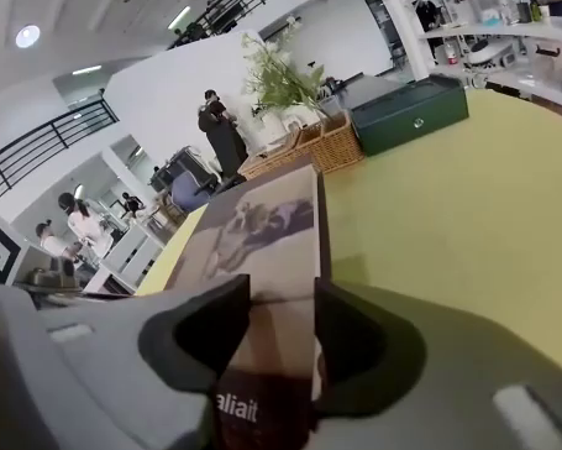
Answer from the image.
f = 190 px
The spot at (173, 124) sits 3.1 m from the camera.
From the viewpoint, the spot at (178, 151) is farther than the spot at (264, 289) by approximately 3.4 m.
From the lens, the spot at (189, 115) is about 3.0 m away.
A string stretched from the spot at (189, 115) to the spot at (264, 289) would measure 3.9 m.
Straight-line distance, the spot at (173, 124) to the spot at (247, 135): 1.6 m.
